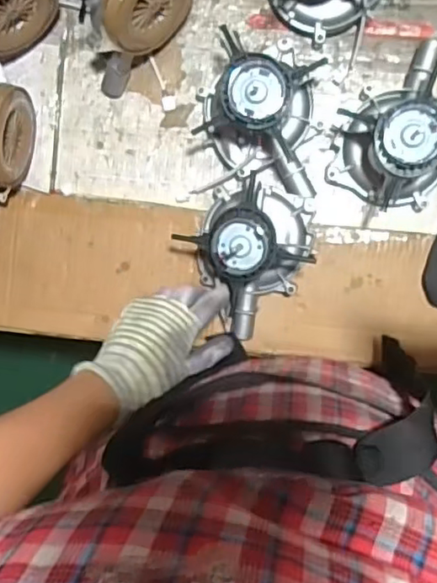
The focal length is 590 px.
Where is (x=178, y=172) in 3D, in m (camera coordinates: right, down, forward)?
(-0.042, -0.128, 0.623)

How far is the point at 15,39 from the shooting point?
0.58m

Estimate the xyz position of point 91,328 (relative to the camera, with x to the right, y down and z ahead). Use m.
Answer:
(-0.140, 0.041, 0.647)

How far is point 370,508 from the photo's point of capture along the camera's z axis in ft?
0.79

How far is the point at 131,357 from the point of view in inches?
20.75

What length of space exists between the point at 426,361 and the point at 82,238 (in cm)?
39.3

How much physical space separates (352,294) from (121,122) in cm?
30.5

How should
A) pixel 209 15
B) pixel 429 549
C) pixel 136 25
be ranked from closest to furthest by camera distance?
1. pixel 429 549
2. pixel 136 25
3. pixel 209 15

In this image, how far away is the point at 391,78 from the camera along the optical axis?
1.939 feet

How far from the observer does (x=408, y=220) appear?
60.4cm

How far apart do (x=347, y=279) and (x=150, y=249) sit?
211 millimetres

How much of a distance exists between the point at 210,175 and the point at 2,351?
110.6cm

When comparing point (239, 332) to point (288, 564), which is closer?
point (288, 564)

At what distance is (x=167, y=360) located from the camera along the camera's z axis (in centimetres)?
53.0

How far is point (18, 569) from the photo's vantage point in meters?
0.19

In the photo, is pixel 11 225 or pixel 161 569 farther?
pixel 11 225

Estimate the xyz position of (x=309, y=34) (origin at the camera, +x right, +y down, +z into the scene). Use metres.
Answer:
(0.091, -0.257, 0.583)

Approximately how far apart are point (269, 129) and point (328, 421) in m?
0.28

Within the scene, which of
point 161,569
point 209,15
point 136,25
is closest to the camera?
point 161,569

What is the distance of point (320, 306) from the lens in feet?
2.03

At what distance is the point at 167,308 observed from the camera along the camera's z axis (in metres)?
0.56

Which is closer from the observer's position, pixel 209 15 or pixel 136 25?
pixel 136 25

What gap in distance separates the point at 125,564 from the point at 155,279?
458 mm
